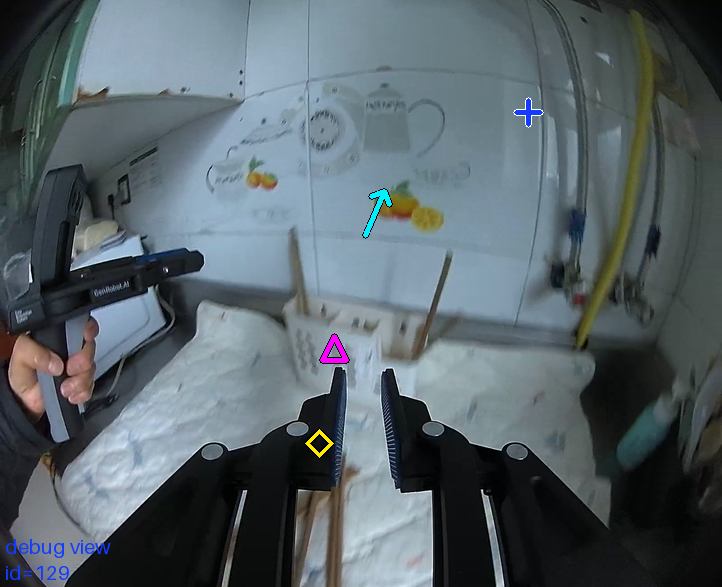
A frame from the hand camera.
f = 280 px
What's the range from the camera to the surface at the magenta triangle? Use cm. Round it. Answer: roughly 36 centimetres
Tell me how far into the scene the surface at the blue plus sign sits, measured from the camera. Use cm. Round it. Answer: roughly 24 centimetres
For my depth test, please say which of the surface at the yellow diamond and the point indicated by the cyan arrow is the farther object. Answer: the point indicated by the cyan arrow
